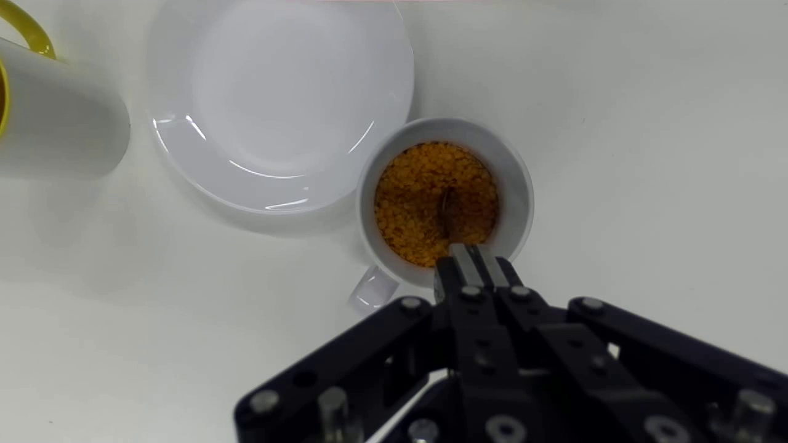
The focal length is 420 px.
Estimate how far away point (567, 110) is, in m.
0.300
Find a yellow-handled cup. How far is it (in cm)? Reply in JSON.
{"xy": [61, 117], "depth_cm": 25.0}
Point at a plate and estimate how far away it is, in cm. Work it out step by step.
Pixel: (280, 86)
Edge pixels: (149, 108), (409, 108)
Size in pixels = 409 − 149 = 260 px
Physical size ≈ 18.5 cm
Depth = focal length × physical size / size in pixels = 420 × 18.5 / 260 = 29.9 cm
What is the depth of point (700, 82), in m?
0.295
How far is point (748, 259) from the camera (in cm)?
29.8
